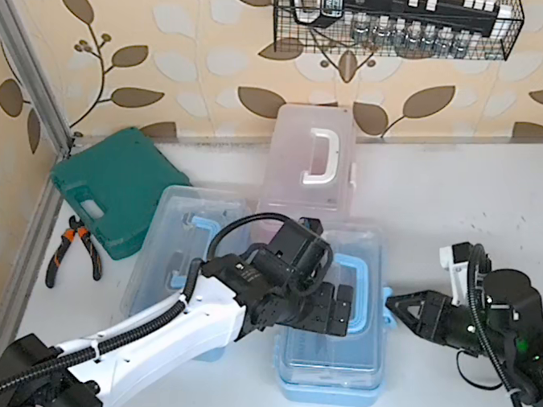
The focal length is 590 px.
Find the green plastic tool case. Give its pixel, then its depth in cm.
(117, 180), 109.2 cm
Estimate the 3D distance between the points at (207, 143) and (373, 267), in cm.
50.8
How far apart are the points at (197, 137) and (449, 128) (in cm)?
53.2
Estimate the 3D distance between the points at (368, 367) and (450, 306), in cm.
13.8
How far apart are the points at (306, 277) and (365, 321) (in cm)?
18.8
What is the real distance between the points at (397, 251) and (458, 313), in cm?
30.8
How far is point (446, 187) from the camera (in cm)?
114.7
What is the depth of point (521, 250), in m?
1.061
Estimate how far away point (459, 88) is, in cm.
116.5
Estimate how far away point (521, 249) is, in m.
1.061
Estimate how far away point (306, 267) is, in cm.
68.2
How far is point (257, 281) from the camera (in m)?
0.619
